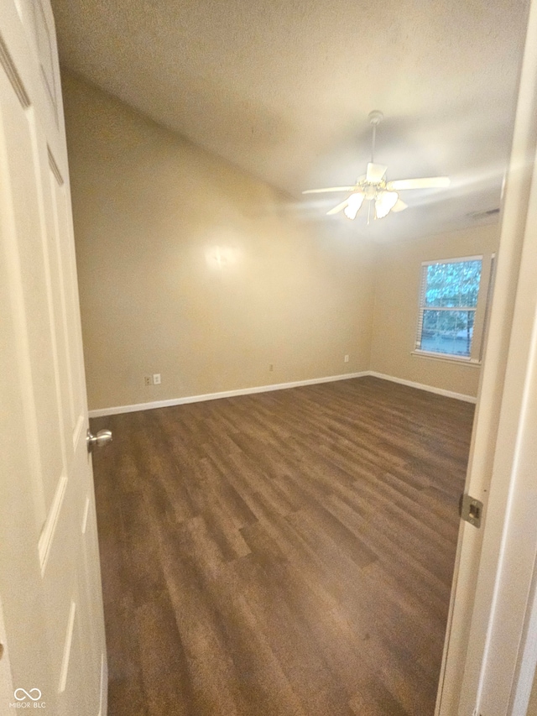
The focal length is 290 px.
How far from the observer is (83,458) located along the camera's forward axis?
2.77ft

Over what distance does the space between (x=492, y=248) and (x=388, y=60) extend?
2.80 meters

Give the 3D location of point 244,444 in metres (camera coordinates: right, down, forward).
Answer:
(-0.23, 0.84, 2.81)

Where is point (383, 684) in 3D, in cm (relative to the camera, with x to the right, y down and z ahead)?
(42, 118, 104)

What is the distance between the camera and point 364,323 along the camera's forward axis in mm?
5359

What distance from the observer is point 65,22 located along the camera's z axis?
227 cm

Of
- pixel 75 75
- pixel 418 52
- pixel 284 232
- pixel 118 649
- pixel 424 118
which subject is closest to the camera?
pixel 118 649

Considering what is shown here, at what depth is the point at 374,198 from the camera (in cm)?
251

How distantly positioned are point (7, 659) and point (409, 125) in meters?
3.47

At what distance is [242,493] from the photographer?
81.7 inches

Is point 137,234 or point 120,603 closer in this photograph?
point 120,603

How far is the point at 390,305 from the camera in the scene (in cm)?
511

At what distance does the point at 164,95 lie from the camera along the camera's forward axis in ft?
9.29

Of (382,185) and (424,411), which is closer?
(382,185)

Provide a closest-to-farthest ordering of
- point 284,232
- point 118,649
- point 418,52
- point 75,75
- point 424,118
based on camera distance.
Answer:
1. point 118,649
2. point 418,52
3. point 424,118
4. point 75,75
5. point 284,232

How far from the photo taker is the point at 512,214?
477mm

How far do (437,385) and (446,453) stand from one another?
6.79 feet

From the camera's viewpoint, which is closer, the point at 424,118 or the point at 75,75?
the point at 424,118

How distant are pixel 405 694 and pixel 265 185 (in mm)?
4737

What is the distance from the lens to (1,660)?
0.81ft

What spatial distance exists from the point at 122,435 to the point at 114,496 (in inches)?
40.2

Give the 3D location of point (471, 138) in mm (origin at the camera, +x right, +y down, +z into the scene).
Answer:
(1722, -1868, 2445)

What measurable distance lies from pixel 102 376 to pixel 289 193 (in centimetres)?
357
